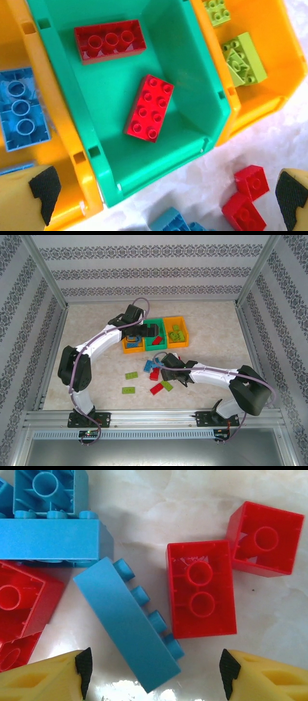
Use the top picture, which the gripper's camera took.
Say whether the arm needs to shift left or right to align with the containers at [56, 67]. left
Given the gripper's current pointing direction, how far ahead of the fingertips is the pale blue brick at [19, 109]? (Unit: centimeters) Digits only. 8.7
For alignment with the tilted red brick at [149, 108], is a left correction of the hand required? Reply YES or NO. YES
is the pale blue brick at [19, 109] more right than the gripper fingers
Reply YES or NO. NO
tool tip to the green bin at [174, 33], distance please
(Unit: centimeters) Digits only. 14.9
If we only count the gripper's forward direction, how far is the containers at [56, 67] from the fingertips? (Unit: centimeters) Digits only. 6.6
